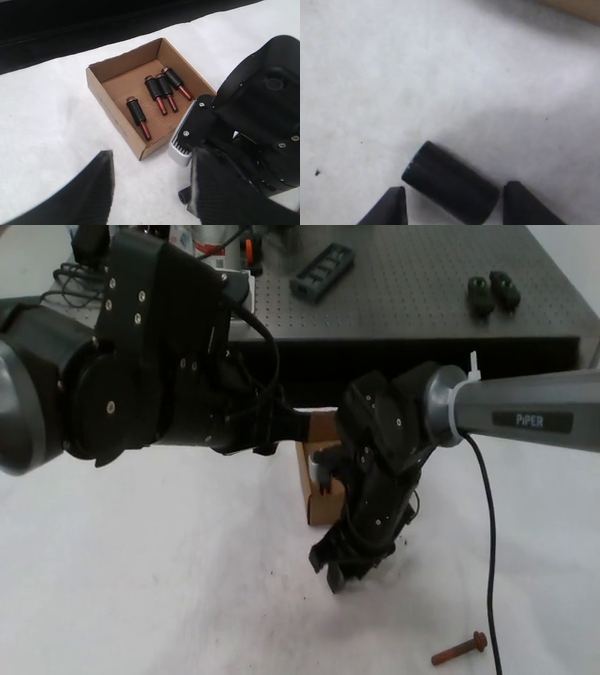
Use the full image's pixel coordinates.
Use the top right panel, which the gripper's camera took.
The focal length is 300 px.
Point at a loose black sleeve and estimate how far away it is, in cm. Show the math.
Location: (452, 184)
Edges: (413, 158), (491, 212)
Size in the image = √((491 − 413)² + (212 − 158)²) = 95 px
True size ≈ 3.5 cm
Distance from the camera = focal length × true size ÷ size in the image = 300 × 3.5 ÷ 95 = 11.1 cm
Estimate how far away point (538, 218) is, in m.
0.088
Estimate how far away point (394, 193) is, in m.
0.106
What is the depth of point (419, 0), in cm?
11.2
